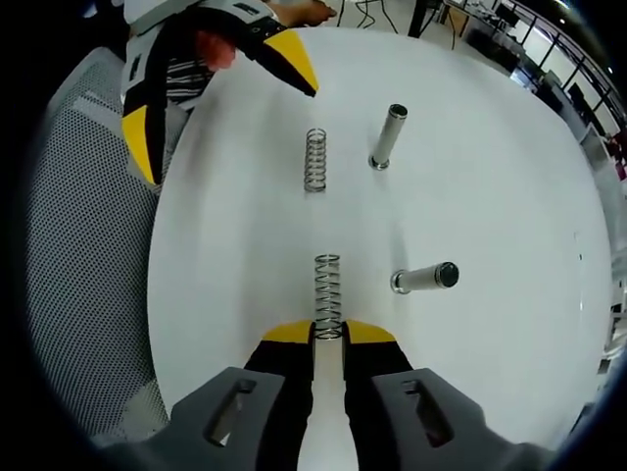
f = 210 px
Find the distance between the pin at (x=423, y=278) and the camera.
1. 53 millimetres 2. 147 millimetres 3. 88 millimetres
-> 3.
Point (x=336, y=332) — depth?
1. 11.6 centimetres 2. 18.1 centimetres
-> 1.
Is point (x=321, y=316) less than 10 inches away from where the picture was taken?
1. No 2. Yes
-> 2.
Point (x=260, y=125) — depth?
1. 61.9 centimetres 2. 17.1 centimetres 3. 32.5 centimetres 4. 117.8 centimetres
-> 2.
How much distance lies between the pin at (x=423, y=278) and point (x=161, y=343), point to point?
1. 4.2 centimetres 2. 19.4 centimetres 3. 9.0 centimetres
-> 2.
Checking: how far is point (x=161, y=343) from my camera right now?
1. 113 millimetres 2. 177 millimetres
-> 1.
